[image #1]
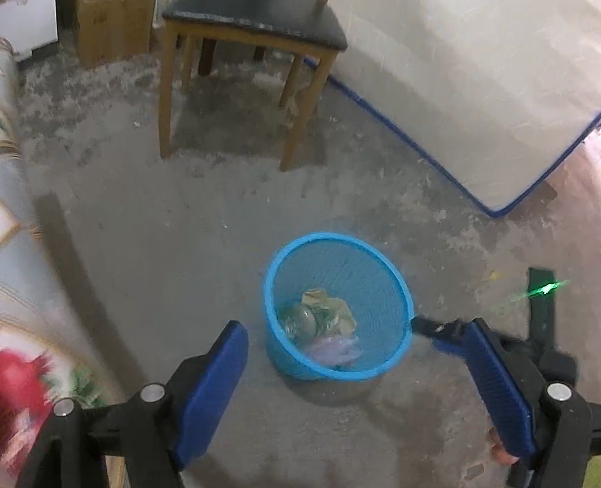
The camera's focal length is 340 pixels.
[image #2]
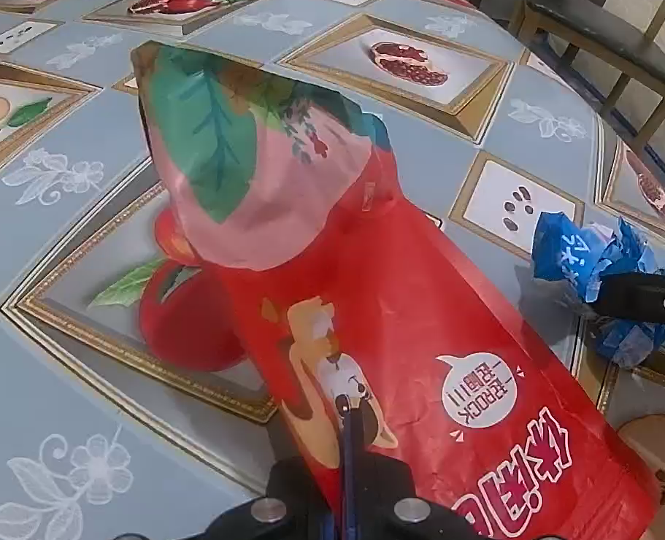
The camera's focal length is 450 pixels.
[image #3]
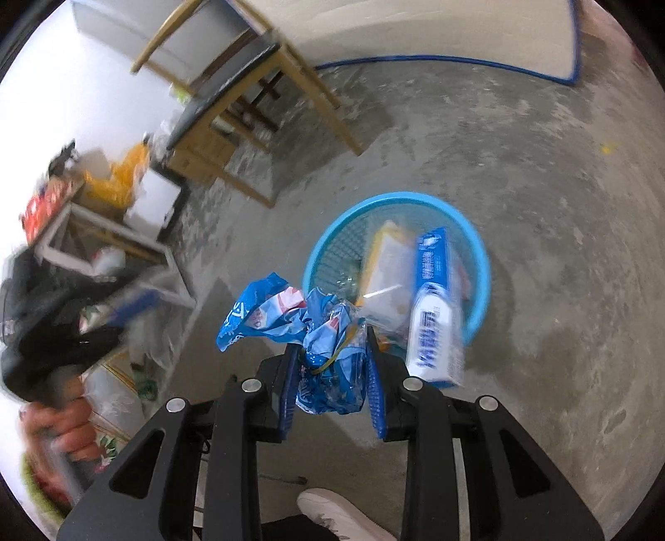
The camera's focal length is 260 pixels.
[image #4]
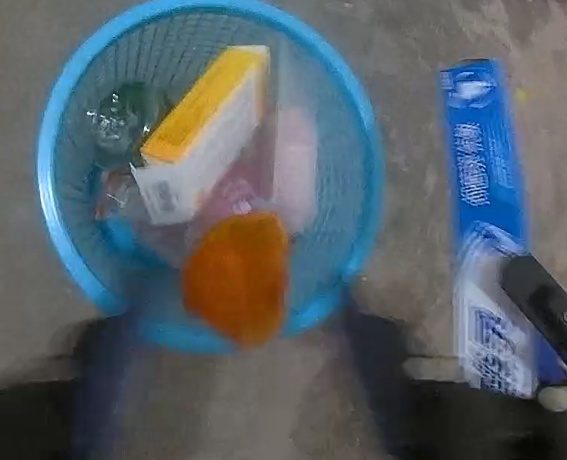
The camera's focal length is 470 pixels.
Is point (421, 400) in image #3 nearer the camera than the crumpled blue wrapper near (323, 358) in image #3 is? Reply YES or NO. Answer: YES.
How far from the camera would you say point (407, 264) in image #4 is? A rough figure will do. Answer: Estimated at 65 centimetres.
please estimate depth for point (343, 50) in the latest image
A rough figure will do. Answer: Depth: 60 centimetres.
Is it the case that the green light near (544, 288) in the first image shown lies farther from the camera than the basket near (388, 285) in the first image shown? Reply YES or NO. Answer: NO.
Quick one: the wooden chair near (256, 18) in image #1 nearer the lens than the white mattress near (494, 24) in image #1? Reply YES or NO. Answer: YES.
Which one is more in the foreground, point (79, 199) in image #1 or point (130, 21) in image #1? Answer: It's point (79, 199) in image #1.
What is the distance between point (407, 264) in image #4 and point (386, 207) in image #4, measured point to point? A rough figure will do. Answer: 9 centimetres
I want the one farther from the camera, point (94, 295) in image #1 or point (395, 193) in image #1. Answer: point (395, 193) in image #1
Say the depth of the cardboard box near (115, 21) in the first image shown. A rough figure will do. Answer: The depth is 89 centimetres.
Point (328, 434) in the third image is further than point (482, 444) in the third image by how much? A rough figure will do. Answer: by 46 centimetres
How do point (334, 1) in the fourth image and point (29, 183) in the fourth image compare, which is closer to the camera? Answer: Point (29, 183) in the fourth image is closer.
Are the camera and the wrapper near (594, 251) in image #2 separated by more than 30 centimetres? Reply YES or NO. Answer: NO.
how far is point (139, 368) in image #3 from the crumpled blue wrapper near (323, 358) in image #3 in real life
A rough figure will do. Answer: Estimated: 159 centimetres.
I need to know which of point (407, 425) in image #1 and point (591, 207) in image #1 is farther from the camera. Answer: It would be point (591, 207) in image #1.
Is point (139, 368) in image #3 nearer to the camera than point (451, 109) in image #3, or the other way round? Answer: Point (451, 109) in image #3 sits closer.
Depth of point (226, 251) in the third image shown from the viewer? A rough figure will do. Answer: Roughly 92 centimetres from the viewpoint.
